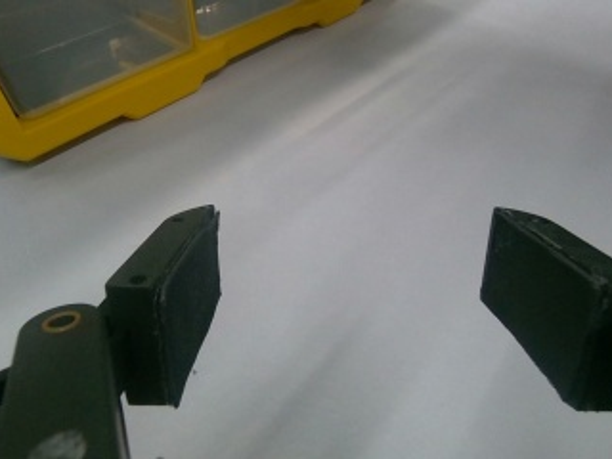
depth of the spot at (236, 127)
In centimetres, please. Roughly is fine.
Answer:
26 cm
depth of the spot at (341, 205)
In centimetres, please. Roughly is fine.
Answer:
22 cm
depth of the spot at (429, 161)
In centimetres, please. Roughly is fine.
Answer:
25 cm
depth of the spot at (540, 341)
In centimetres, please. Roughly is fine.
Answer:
8 cm
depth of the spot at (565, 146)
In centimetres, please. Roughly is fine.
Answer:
26 cm
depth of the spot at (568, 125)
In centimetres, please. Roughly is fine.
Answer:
28 cm
